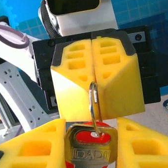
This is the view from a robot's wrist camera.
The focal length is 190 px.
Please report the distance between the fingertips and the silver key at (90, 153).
The gap is 1.3 cm.
